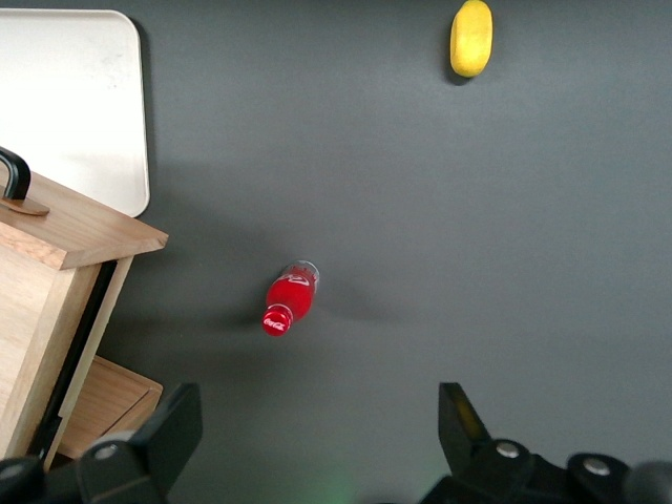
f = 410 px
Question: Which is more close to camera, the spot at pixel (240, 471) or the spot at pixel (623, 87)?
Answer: the spot at pixel (623, 87)

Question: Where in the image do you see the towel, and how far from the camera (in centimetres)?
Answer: No towel in view, so I can't say.

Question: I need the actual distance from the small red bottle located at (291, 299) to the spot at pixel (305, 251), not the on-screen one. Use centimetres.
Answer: about 14.3 centimeters

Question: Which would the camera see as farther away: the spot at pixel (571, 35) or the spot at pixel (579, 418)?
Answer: the spot at pixel (579, 418)

